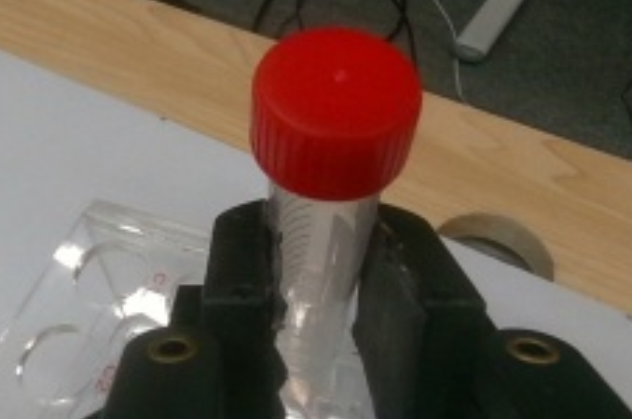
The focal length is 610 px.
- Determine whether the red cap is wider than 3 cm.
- No
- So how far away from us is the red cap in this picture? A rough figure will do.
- Approx. 6 cm
